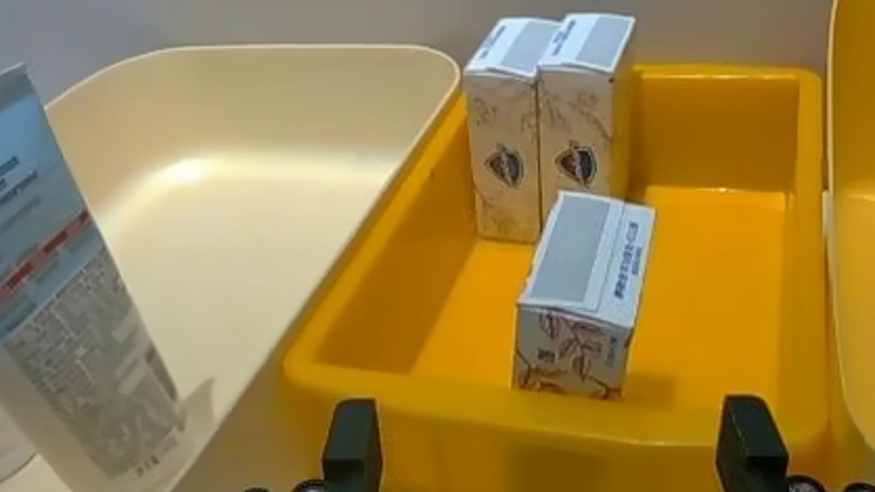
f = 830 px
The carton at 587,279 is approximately 3 cm in width.
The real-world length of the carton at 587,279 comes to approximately 7 cm.
